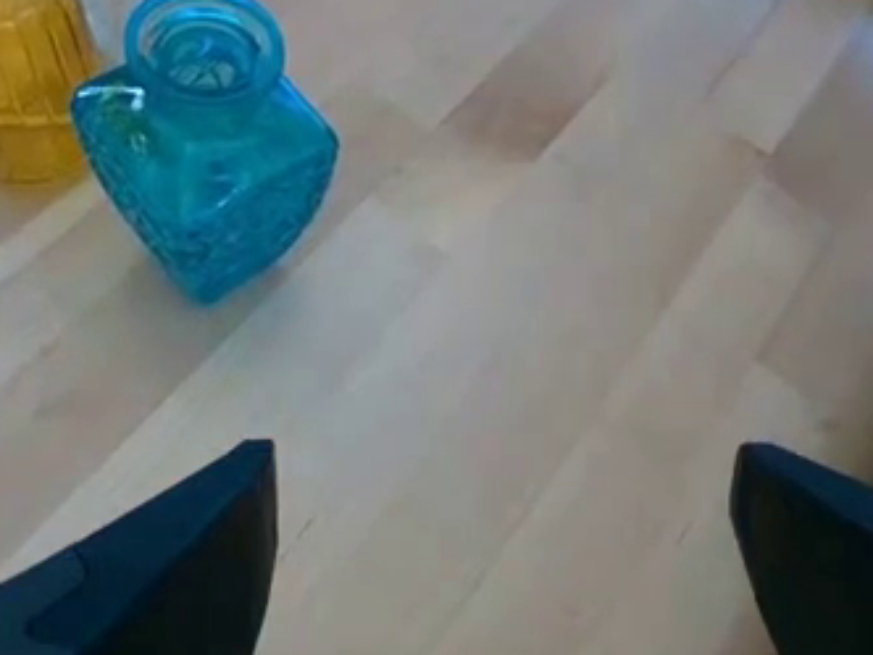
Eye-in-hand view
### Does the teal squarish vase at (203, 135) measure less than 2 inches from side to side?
No

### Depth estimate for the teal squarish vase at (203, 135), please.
Depth: 0.267 metres.

